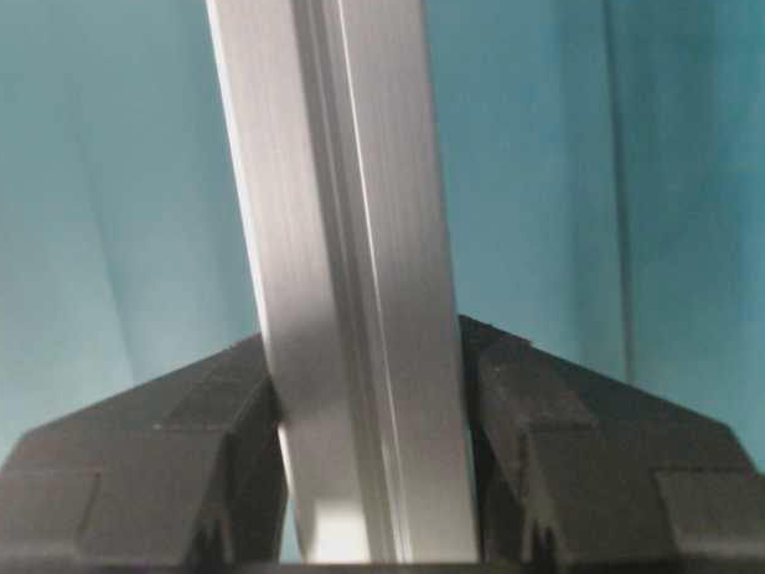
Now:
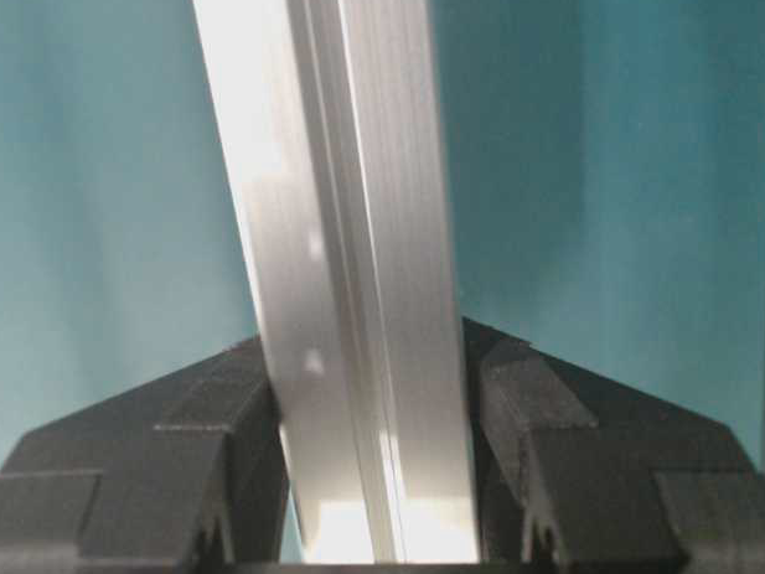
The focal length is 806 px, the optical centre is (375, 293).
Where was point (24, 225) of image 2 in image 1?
[177, 155]
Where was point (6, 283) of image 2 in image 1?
[166, 190]
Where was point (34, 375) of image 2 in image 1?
[178, 245]
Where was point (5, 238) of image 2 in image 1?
[167, 163]
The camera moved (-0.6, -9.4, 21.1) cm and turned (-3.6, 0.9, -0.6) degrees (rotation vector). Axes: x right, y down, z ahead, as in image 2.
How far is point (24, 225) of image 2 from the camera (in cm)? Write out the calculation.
Match in image 1: (177, 155)
Lens distortion: small
Corrected for the turn = (177, 155) rotated by (3.6, -0.9, 0.6) degrees = (163, 99)
Shift in x = 163 - 24 = 139 px
Pixels from centre = 163 - 375 = -212 px
Depth = (focal length * move right - pixels from centre * move ahead) / shift = (806 * (-0.6) - (-212) * 21.1) / 139 = (-483.6 - (-4473.2)) / 139 = 3989.6 / 139 = 28.7 cm
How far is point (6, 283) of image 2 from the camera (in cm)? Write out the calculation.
Match in image 1: (166, 190)
Lens distortion: small
Corrected for the turn = (166, 190) rotated by (3.6, -0.9, 0.6) degrees = (152, 135)
Shift in y = 135 - 283 = -148 px
Pixels from centre = 135 - 293 = -158 px
Depth = (focal length * move down - pixels from centre * move ahead) / shift = (806 * (-9.4) - (-158) * 21.1) / (-148) = (-7576.4 - (-3333.8)) / (-148) = -4242.6 / (-148) = 28.7 cm
